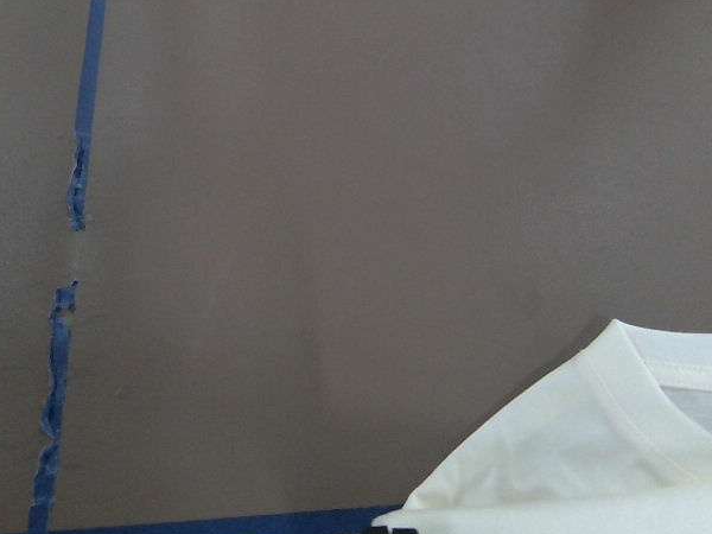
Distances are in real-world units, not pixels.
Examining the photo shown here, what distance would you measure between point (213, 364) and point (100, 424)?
5.6 centimetres

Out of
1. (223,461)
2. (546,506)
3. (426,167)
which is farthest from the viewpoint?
(426,167)

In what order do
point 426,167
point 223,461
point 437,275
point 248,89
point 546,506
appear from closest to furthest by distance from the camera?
point 546,506, point 223,461, point 437,275, point 426,167, point 248,89

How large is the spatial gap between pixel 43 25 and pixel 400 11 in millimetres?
214

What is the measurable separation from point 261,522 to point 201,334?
88 millimetres

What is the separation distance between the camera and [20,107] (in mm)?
308

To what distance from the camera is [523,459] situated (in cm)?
23.0

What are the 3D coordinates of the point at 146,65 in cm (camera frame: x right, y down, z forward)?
(-12.0, -11.5, 31.5)

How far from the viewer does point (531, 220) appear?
0.27m

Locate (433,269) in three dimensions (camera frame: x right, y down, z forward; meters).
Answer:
(0.037, 0.001, 0.266)

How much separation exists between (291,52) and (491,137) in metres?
0.12

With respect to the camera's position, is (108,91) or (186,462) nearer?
(186,462)

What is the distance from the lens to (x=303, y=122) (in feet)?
0.98

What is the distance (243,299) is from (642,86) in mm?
241

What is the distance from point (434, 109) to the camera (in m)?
0.30

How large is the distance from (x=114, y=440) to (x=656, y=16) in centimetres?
36.4

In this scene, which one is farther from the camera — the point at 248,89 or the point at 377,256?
the point at 248,89

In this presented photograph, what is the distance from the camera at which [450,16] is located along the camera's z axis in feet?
1.05

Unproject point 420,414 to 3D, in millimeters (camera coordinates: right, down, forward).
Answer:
(28, 65, 243)

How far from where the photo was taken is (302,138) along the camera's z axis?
29.5cm

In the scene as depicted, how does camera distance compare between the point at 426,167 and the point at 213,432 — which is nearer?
the point at 213,432

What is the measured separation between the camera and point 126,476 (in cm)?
23.9

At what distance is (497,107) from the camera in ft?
0.98
